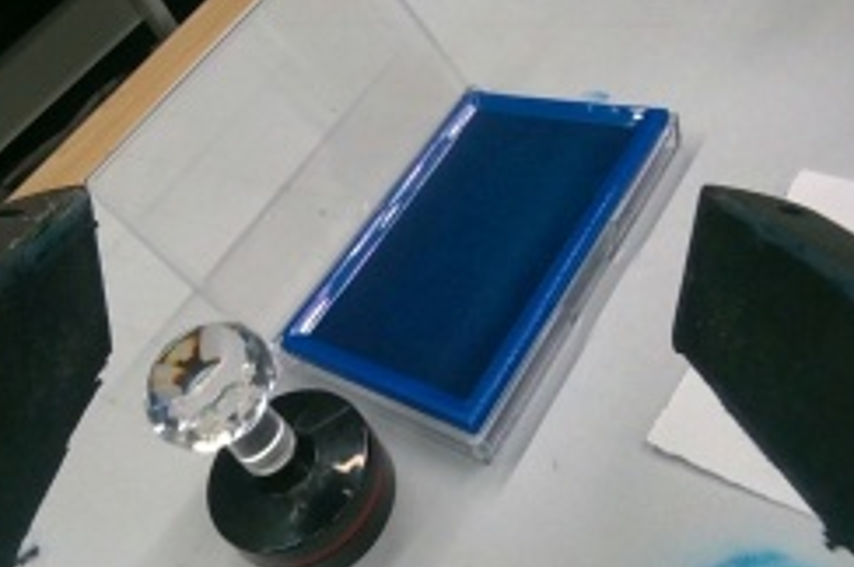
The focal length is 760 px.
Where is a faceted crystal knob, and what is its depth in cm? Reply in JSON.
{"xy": [211, 376], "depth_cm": 18.5}
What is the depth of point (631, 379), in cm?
21.7
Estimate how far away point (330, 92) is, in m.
0.290
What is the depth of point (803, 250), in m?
0.082
